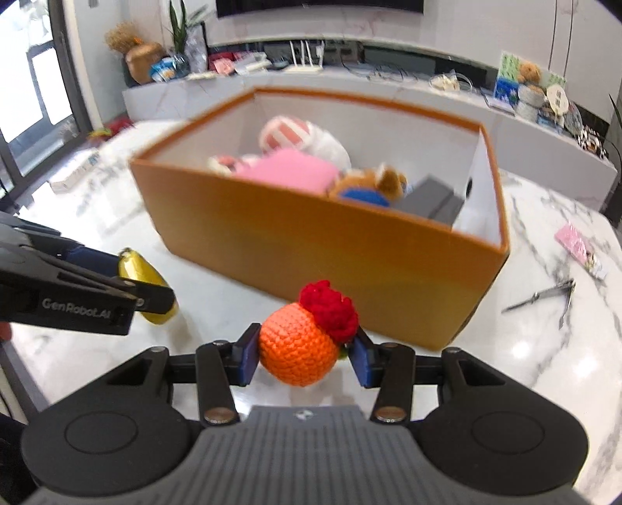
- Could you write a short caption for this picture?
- A robot gripper holds a small crocheted ball beside a box of soft toys on a marble table.
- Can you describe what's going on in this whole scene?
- A black gripper in the foreground is holding an orange and red knitted object above a white marble-patterned table. Behind it sits a large box with several soft items inside, while a second black gripper on the left holds something shiny and yellow. A counter along the back wall carries plants, a router and various small things.
- More than 0.5 m between the camera and the brown plush animal at [373, 183]? (yes/no)
- No.
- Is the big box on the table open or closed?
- Open at the top
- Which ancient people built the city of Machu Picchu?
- Machu Picchu was built by the Inca in the 15th century.
- What's the front-to-back distance from the spot at [198, 194] to the spot at [366, 113], relative to the camera?
- 0.106 m.
- Find the depth of the white grey-veined marble bench at [544, 350].
- 0.203 m.
